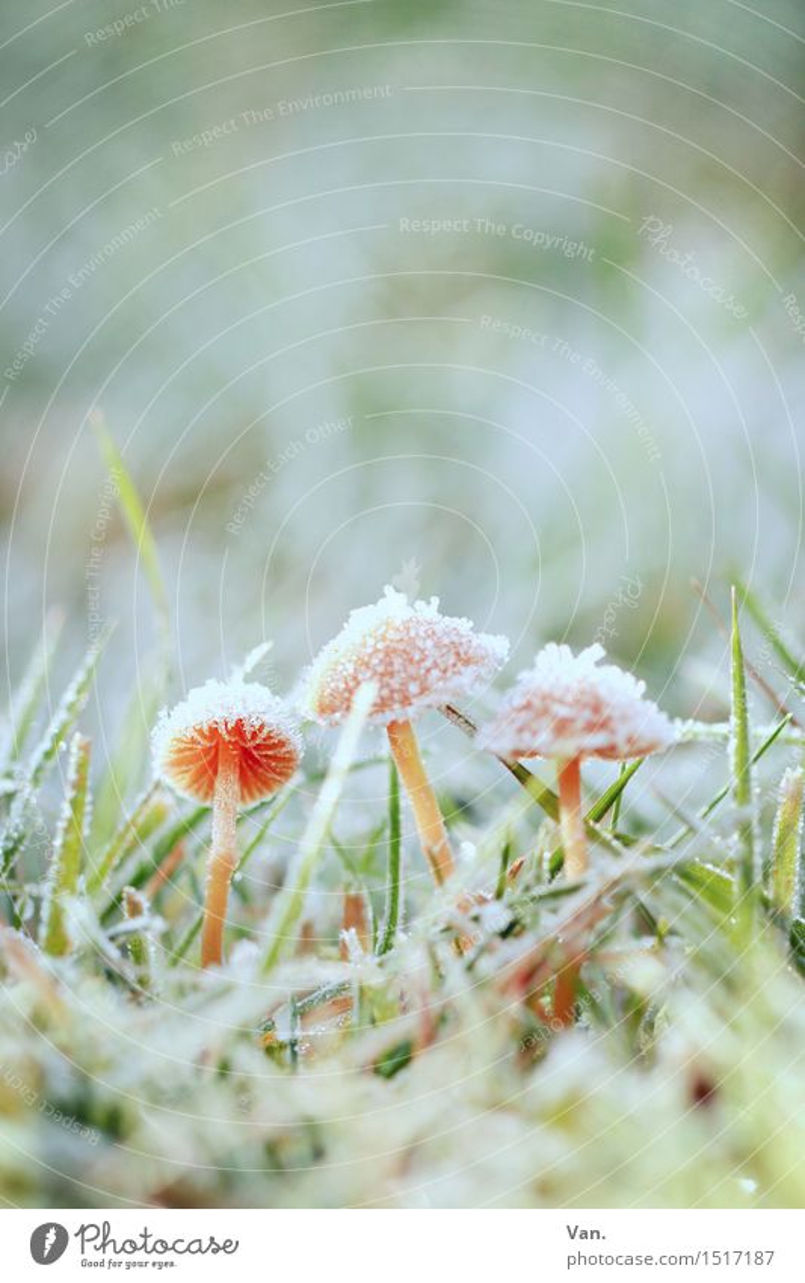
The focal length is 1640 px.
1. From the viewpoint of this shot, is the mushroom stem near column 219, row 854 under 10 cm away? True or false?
False.
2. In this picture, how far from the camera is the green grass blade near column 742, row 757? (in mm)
About 191 mm.
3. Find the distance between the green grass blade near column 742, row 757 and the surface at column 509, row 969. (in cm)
About 3.7 cm.
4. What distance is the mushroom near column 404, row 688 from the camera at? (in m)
About 0.187 m.
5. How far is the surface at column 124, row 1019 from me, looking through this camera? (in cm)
About 18.5 cm.
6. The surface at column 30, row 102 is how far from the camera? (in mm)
About 303 mm.
